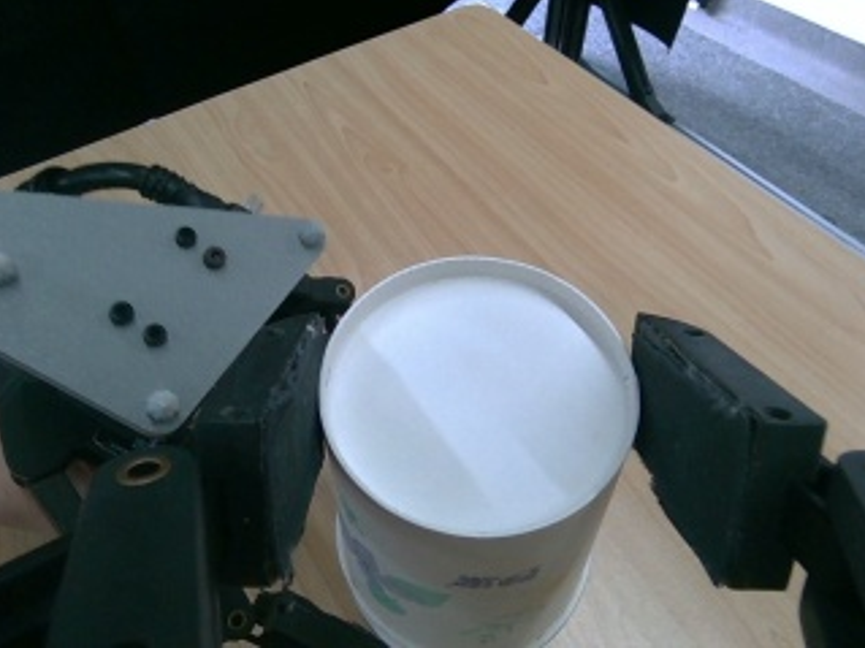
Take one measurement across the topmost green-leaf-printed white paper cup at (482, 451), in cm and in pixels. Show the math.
True size ≈ 4.2 cm
Edge pixels: (332, 451), (630, 451)
Size in the image = 630 - 332 = 298 px
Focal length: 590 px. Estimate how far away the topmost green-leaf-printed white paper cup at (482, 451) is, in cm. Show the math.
Distance from the camera = focal length * true size / size in the image = 590 * 4.2 / 298 = 8.3 cm
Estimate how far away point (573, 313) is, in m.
0.10
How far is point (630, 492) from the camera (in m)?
0.29
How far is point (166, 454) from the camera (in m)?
0.07
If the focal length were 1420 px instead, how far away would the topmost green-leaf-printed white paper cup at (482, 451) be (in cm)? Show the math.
Distance from the camera = focal length * true size / size in the image = 1420 * 4.2 / 298 = 20.0 cm
